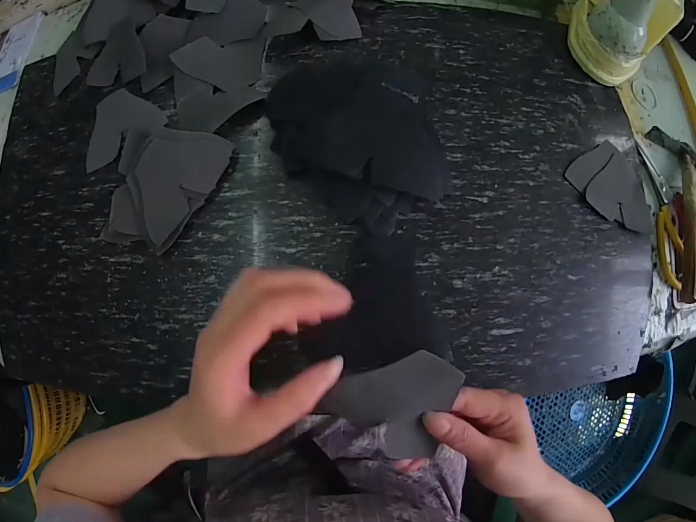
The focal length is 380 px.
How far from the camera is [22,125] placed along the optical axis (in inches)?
12.22

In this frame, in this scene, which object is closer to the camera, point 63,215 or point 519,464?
point 519,464

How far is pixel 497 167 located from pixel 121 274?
355 mm

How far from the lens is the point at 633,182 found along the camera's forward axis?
0.32 meters

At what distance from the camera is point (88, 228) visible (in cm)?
30.4

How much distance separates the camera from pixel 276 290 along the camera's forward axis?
18.6 centimetres

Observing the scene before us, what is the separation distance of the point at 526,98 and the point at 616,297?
0.22m

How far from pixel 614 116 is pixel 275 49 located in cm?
37.3

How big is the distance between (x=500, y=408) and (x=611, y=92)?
369 mm

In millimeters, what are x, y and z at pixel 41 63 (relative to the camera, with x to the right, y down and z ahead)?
(-397, -255, 319)

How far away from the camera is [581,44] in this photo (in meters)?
0.30

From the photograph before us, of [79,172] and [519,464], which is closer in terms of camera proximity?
[519,464]

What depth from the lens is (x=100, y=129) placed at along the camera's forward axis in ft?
1.01

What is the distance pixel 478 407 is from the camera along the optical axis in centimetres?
21.9

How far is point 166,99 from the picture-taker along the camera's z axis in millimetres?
312

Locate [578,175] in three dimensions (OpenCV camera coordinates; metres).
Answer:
(0.227, -0.081, 0.315)

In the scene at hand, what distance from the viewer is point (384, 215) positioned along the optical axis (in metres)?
0.30

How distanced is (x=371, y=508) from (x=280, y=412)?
0.16 meters

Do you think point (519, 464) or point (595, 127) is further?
point (595, 127)

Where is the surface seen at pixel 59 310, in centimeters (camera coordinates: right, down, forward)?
(-28.9, 5.4, 29.7)

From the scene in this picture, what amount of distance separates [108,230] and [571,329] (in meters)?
0.44
